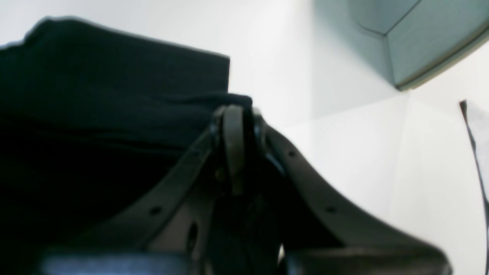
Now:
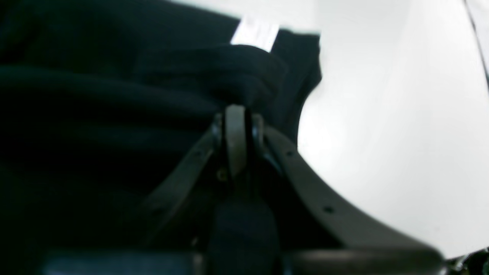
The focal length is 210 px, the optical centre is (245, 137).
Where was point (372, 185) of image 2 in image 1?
out of view
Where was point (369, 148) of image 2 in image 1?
out of view
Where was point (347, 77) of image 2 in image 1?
hidden
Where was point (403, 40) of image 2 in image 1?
[400, 173]
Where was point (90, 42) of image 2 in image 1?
[101, 199]
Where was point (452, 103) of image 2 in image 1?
[457, 238]
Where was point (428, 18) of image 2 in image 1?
[422, 148]
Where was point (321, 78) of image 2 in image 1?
hidden
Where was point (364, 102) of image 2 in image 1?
hidden
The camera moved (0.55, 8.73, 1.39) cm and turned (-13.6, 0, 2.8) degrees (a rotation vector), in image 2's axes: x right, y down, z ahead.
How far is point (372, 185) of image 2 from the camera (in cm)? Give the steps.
Same point in image 1: out of view, so can't triangulate
Depth by eye ≈ 20.9 cm
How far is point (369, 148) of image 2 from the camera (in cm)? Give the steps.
Same point in image 1: out of view, so can't triangulate
Depth by eye ≈ 21.4 cm
